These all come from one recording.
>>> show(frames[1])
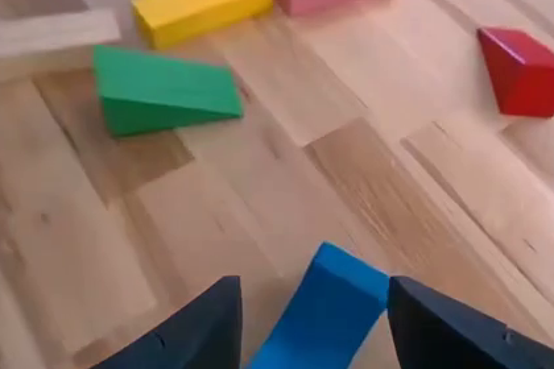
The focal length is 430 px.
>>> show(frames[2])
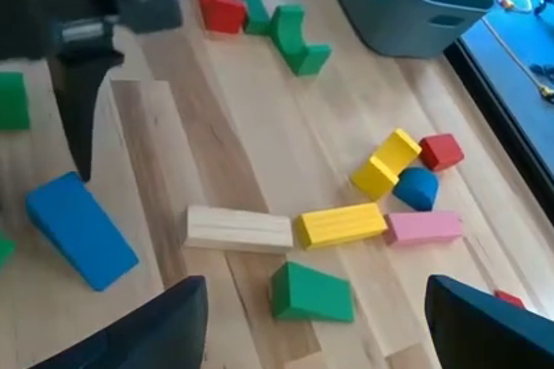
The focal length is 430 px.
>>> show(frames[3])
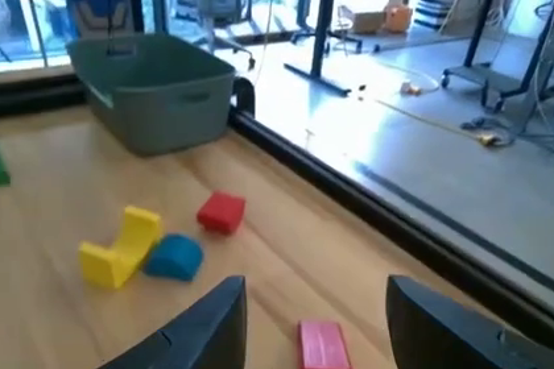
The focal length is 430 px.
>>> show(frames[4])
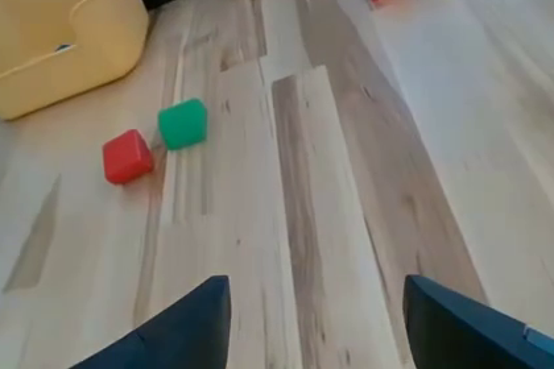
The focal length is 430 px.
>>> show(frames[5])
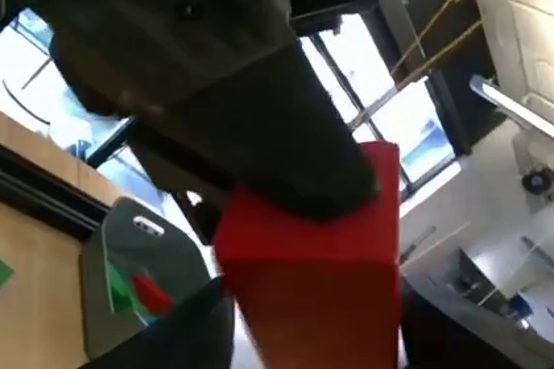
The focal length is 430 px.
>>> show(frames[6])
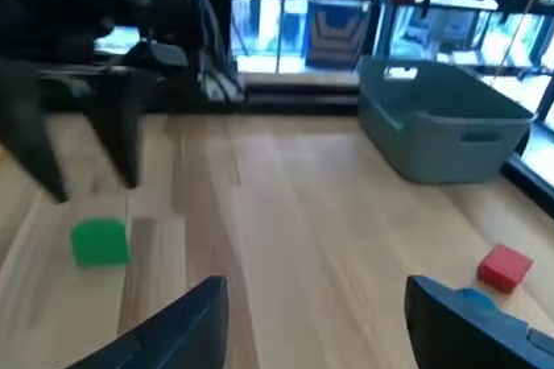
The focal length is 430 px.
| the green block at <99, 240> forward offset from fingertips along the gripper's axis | 7.4 inches |
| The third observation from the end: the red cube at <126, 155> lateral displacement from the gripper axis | left by 4.8 inches |
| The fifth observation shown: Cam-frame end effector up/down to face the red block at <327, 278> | up |
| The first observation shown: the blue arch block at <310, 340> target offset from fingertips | left by 0.0 inches, then down by 1.4 inches, then forward by 1.1 inches |
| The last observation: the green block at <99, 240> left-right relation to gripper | left |
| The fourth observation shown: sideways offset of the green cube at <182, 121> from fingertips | left by 3.3 inches |
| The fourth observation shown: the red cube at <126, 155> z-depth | 12.2 inches |
